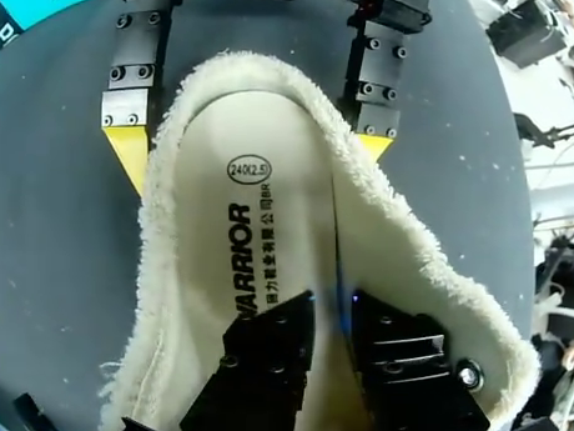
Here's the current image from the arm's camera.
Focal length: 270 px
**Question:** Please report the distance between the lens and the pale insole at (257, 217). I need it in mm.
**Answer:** 101 mm.

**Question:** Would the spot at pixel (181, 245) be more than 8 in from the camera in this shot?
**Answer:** Nope.

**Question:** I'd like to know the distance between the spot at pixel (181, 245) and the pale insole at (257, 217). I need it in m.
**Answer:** 0.031 m.

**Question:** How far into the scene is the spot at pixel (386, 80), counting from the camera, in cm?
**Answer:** 9.3 cm.

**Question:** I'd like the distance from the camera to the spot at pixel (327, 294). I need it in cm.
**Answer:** 10.5 cm.

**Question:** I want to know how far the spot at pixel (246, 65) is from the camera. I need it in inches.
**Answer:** 3.4 in.

